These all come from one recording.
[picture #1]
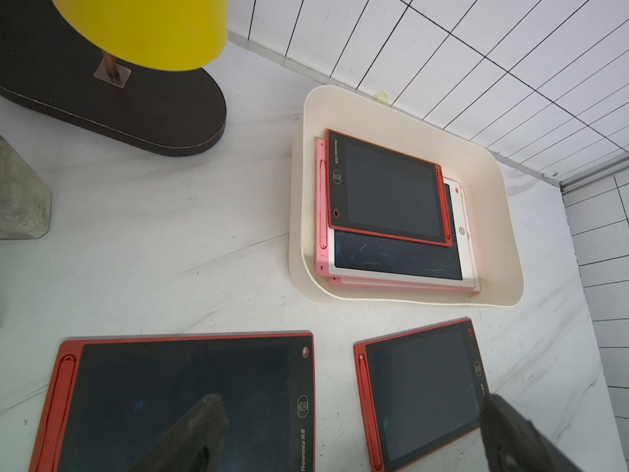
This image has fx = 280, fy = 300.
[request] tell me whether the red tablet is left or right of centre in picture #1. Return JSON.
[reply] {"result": "right"}
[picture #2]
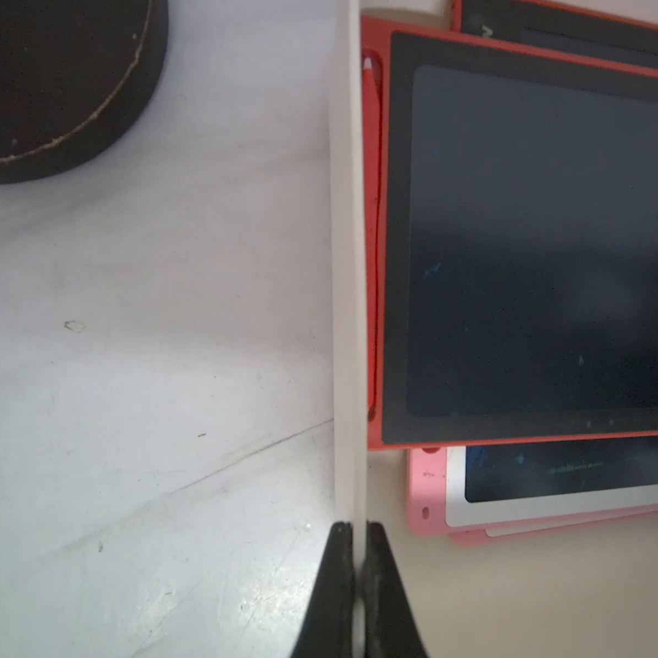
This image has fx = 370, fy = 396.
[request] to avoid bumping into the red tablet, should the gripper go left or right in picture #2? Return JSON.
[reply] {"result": "left"}
